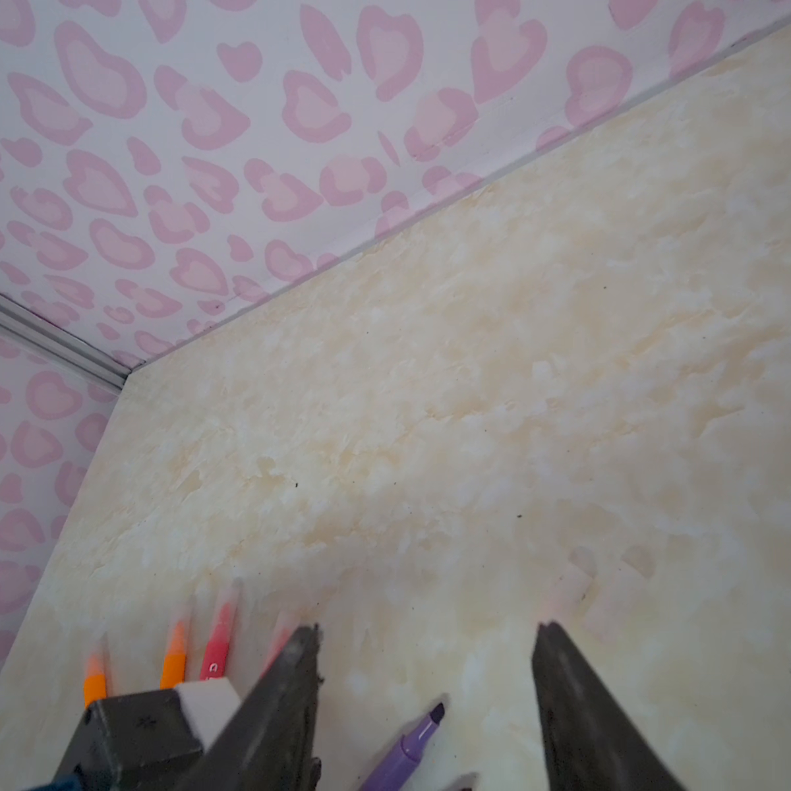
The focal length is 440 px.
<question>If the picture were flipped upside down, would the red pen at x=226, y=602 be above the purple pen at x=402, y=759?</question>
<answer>No.</answer>
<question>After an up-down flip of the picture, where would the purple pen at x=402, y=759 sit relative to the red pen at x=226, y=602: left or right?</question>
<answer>Right.</answer>
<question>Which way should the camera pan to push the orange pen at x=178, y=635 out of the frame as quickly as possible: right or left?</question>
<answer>Right.</answer>
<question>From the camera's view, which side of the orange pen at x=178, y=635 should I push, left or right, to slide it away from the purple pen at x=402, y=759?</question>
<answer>Right.</answer>
